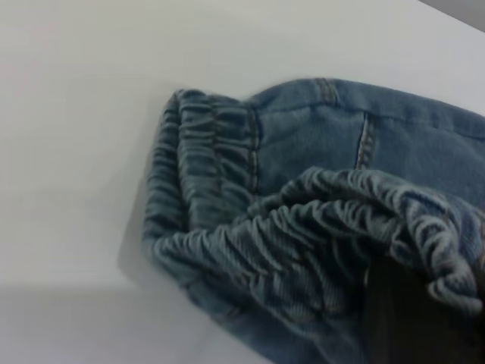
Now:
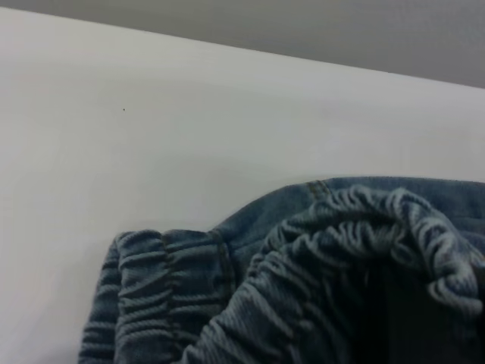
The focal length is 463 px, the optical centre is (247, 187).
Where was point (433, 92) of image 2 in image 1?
[432, 31]
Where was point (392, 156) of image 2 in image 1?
[388, 67]
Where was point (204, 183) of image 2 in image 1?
[245, 46]
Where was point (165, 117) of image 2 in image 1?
out of view
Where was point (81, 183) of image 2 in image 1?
[157, 19]
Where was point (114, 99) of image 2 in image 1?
out of view
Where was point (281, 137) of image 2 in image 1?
[308, 30]
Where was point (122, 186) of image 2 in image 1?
[185, 30]
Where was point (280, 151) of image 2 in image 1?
[304, 39]
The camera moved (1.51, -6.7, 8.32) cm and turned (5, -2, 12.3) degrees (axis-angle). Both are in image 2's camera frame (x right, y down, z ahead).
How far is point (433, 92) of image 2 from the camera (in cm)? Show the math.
In image 1: (432, 31)
Lens distortion: small
Corrected for the turn = (432, 31) rotated by (-5, 2, -12.3) degrees = (412, 36)
Parallax in y = 36 - 92 = -56 px
Pixels from centre = 36 - 187 = -151 px
Depth = (focal length * move down - pixels from centre * move ahead) / parallax = (463 * (-6.7) - (-151) * 8.32) / (-56) = (-3102.1 - (-1256.32)) / (-56) = -1845.78 / (-56) = 33.0 cm
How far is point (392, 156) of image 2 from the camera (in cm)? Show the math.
In image 1: (388, 67)
Lens distortion: small
Corrected for the turn = (388, 67) rotated by (-5, 2, -12.3) degrees = (378, 80)
Parallax in y = 80 - 156 = -76 px
Pixels from centre = 80 - 187 = -107 px
Depth = (focal length * move down - pixels from centre * move ahead) / parallax = (463 * (-6.7) - (-107) * 8.32) / (-76) = (-3102.1 - (-890.24)) / (-76) = -2211.86 / (-76) = 29.1 cm
